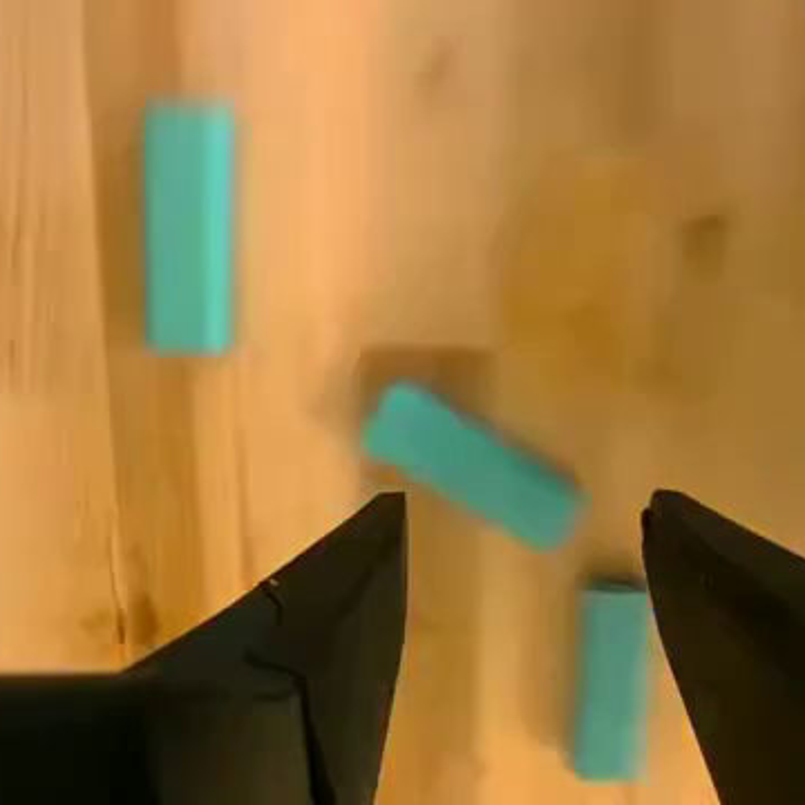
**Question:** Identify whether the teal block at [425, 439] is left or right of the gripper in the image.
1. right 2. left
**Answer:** 2

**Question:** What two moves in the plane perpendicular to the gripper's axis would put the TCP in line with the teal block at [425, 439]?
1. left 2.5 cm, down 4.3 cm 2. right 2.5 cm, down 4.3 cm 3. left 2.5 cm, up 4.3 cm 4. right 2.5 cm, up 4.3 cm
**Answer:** 1

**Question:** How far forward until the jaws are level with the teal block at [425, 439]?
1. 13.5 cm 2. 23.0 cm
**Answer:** 1

